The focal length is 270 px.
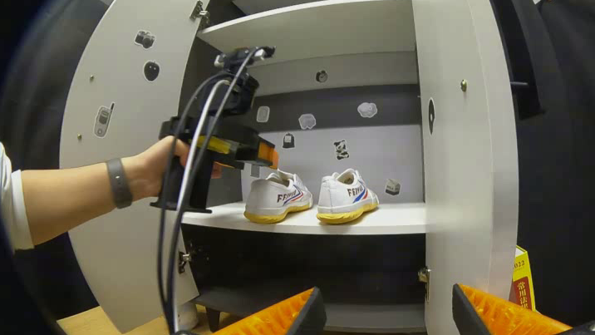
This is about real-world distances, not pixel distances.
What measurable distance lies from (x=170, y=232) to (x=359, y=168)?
48.4cm

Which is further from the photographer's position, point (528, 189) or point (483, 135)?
point (528, 189)

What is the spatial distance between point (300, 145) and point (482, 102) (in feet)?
2.032

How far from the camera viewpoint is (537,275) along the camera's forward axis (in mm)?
528

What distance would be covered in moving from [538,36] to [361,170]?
87.5 cm

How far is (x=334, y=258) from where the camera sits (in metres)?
0.651

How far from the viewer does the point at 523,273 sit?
0.910 ft

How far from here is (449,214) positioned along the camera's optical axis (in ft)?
0.669

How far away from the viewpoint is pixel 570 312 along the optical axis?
0.414 metres

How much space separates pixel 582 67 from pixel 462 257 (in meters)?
0.931

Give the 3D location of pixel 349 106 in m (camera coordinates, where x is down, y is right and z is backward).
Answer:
(-0.183, 0.133, -0.680)

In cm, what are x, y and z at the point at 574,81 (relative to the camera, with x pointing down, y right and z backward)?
(-34.7, 87.4, -46.3)

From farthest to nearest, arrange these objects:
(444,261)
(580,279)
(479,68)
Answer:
1. (580,279)
2. (444,261)
3. (479,68)

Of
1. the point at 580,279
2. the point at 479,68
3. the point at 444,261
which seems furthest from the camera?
the point at 580,279

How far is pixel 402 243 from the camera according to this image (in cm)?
58.9

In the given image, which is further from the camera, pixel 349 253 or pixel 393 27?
pixel 349 253

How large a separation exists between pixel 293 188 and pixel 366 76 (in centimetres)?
41.1

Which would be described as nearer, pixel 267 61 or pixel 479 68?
pixel 479 68

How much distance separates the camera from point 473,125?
5.33 inches

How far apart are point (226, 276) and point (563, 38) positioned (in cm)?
137.4

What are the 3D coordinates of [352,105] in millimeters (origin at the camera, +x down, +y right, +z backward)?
(-186, 141, -676)

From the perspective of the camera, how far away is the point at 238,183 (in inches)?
30.15

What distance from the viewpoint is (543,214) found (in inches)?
21.21
